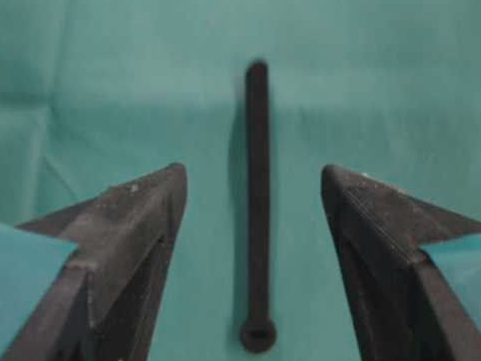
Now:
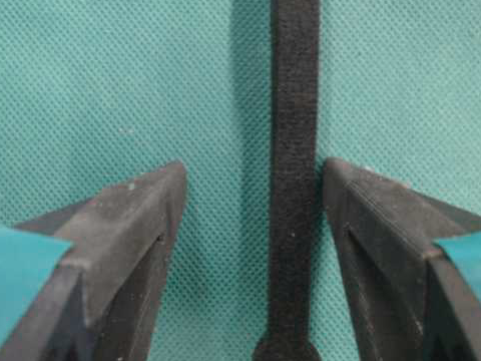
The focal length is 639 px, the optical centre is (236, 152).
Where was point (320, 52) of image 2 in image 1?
[268, 184]
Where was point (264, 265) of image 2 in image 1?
[243, 290]
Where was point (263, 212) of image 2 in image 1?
[242, 263]
